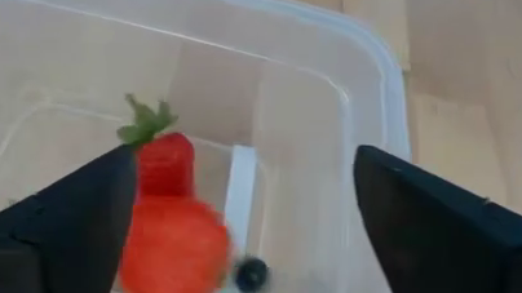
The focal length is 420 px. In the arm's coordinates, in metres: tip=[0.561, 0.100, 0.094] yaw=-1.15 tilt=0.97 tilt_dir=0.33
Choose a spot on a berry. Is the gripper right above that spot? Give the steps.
Berry: at (169, 254)
Going straight down, the gripper lands at: (218, 225)
Offset right in the picture: about -0.017 m
Offset up in the picture: about -0.012 m
Picture right, in the arm's axes = (cos(yaw), sin(yaw)) = (cos(-1.15), sin(-1.15)) = (0.408, -0.913)
Picture up, in the arm's axes = (-sin(yaw), cos(yaw)) = (0.913, 0.408)
Move = offset right * picture right + offset up * picture up = -0.017 * (0.408, -0.913) + (-0.012) * (0.913, 0.408) = (-0.018, 0.011) m
New position = tip + move = (0.561, 0.100) + (-0.018, 0.011) = (0.543, 0.111) m
Length of the move = sqrt((-0.018)^2 + 0.011^2) = 0.021 m
Lined up (within 0.02 m)? 0.021 >= 0.02, so no
